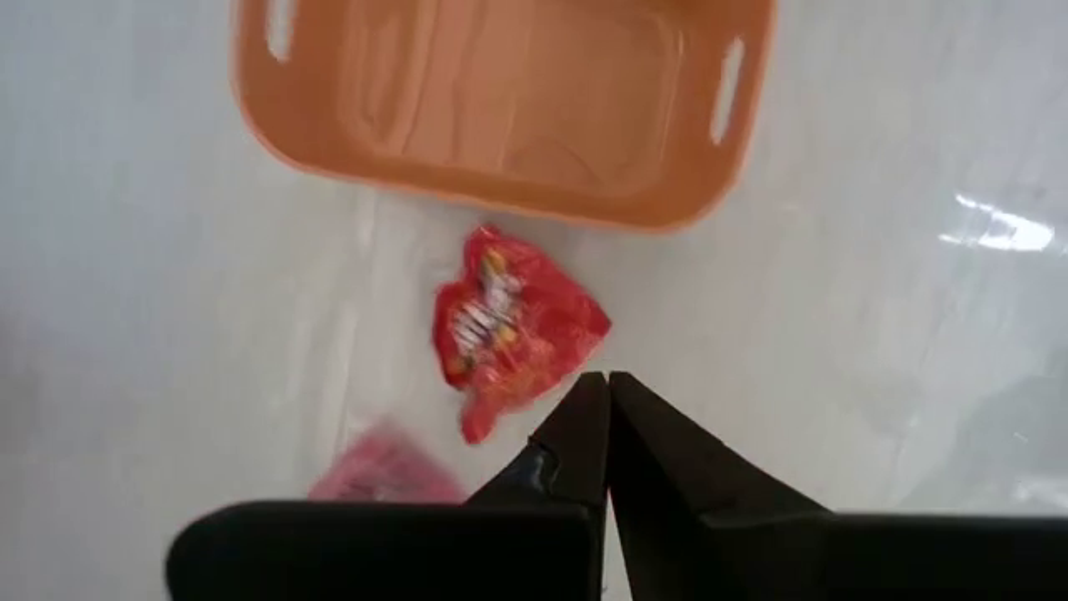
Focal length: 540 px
What distance separates the red candy pack at [521, 324] from the camera? In cm, please. Answer: The distance from the camera to the red candy pack at [521, 324] is 20.9 cm.
How far is it from the orange tray at [546, 107] over to the red candy pack at [521, 324]? In cm, please. Answer: Straight-line distance, the orange tray at [546, 107] to the red candy pack at [521, 324]: 8.7 cm.
Give me the depth of the orange tray at [546, 107]. In cm, please. Answer: The orange tray at [546, 107] sits 21.4 cm from the camera.
Is the breadth of the red candy pack at [521, 324] smaller than 4 cm? Answer: No
